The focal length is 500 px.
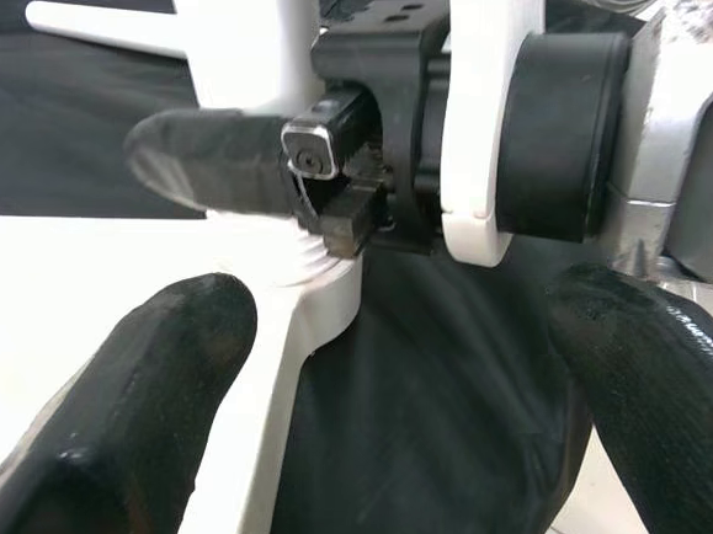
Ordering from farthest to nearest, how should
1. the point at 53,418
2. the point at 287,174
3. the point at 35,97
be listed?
1. the point at 35,97
2. the point at 287,174
3. the point at 53,418

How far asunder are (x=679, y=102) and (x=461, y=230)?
4.2 centimetres

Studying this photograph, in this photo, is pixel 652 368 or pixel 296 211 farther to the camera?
pixel 296 211

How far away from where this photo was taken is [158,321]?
74mm

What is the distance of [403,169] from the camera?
4.11 inches

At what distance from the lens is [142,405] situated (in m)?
0.063

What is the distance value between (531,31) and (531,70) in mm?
12

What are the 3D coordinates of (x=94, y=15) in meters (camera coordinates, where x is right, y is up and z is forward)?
(-0.204, 0.196, 0.386)

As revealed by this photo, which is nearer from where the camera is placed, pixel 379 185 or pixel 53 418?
pixel 53 418

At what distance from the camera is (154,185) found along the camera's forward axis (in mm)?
144

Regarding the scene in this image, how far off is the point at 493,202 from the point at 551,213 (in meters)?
0.011

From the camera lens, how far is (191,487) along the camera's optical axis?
2.98 inches

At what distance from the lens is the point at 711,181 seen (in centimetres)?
8.1

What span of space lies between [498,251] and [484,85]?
0.110 feet

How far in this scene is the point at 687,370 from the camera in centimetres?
6.6

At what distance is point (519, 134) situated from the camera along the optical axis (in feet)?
0.312

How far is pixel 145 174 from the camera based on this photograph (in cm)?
14.2

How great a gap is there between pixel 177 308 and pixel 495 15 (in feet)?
0.240

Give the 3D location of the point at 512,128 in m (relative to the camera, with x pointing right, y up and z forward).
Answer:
(0.030, 0.026, 0.096)

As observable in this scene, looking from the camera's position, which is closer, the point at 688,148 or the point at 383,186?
the point at 688,148

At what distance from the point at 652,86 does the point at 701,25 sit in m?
0.011

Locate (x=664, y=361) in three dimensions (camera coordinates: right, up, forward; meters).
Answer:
(0.042, -0.013, 0.070)

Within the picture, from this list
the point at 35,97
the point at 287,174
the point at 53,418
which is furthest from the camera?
the point at 35,97
